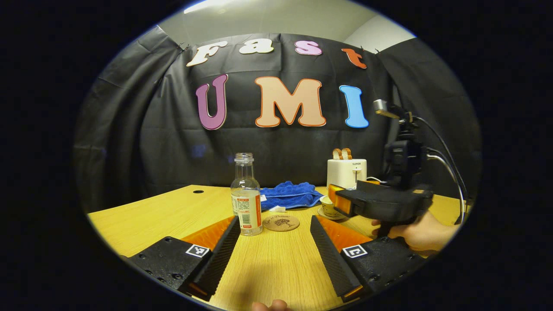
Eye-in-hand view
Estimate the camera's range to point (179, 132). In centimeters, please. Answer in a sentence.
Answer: The depth of point (179, 132) is 65.2 centimeters.
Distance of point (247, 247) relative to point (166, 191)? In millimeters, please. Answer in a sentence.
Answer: The direct distance between point (166, 191) and point (247, 247) works out to 757 millimeters.
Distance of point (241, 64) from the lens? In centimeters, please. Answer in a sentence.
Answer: Relative to the camera, point (241, 64) sits at a depth of 62.1 centimeters.
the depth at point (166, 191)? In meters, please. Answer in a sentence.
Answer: Seen from the camera, point (166, 191) lies at a depth of 0.640 meters.
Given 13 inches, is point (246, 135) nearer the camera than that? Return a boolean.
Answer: false
